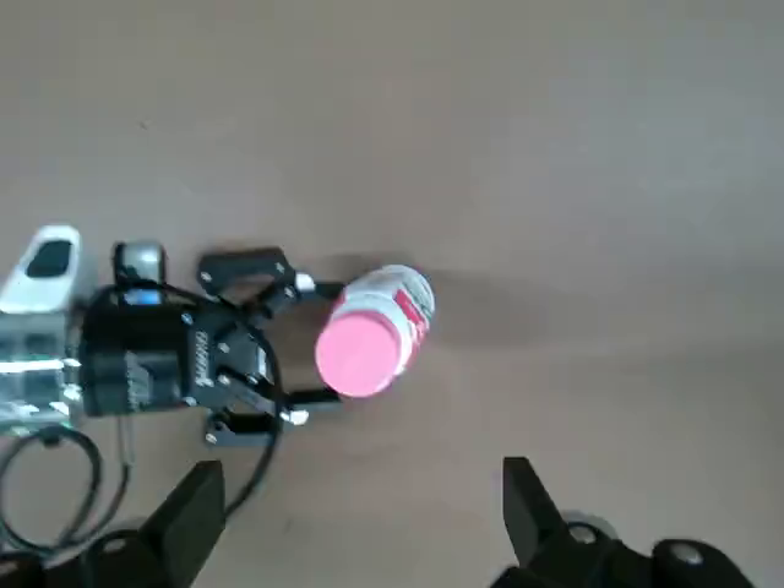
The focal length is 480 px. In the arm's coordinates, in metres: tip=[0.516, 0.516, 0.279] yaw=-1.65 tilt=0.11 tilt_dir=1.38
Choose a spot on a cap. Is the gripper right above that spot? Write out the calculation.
Cap: at (357, 353)
Where the gripper would land: (419, 327)
Error right in the picture ≈ -0.016 m
Error up in the picture ≈ 0.022 m (measured parallel to the ground, though from here the point appears below the landing spot)
Picture right, in the arm's axes = (cos(yaw), sin(yaw)) = (cos(-1.65), sin(-1.65)) = (-0.079, -0.997)
Picture up, in the arm's axes = (-sin(yaw), cos(yaw)) = (0.997, -0.079)
Move = error right × picture right + error up × picture up = -0.016 × (-0.079, -0.997) + 0.022 × (0.997, -0.079) = (0.023, 0.014) m
Goal = tip + move = (0.516, 0.516) + (0.023, 0.014) = (0.539, 0.530) m
Length of the move = √(0.023² + 0.014²) = 0.027 m
Lined up (within 0.02 m)? 0.027 ≥ 0.02, so no
